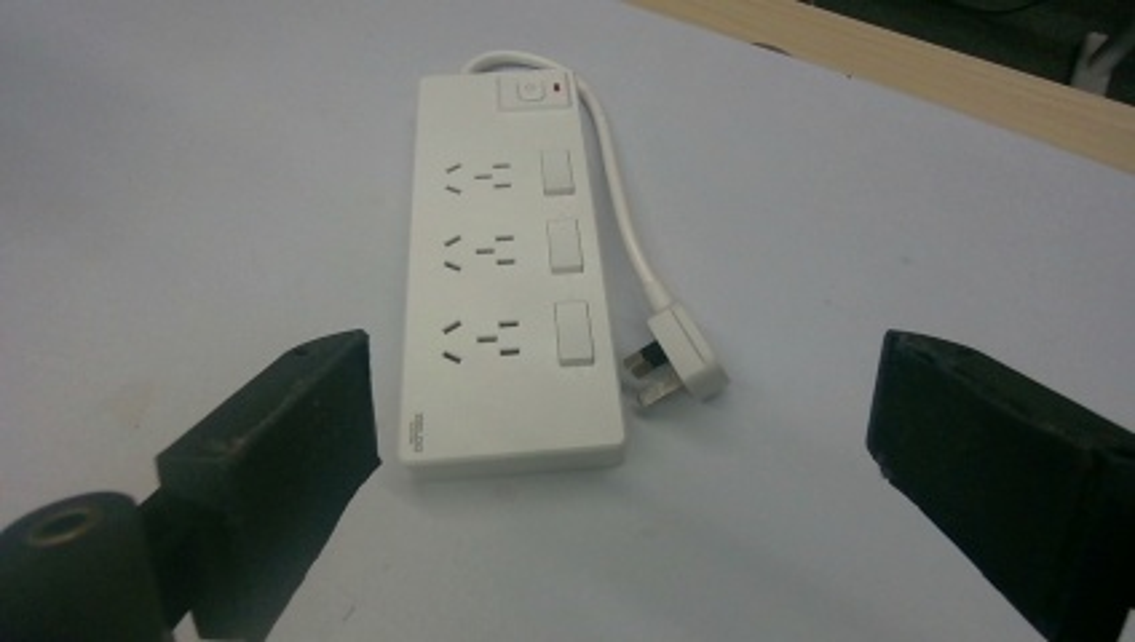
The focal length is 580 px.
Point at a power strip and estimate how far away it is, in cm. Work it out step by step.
Pixel: (509, 367)
Edges: (411, 277), (601, 267)
Apparent span = sqrt((601 - 411)**2 + (277 - 267)**2) = 190 px
Actual span ~ 8.2 cm
Distance from the camera = focal length * actual span / apparent span = 580 * 8.2 / 190 = 25.0 cm
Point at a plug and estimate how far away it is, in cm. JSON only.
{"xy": [675, 365], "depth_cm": 22.5}
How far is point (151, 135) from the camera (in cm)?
32.7
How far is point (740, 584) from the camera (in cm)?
21.5
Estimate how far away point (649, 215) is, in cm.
30.0
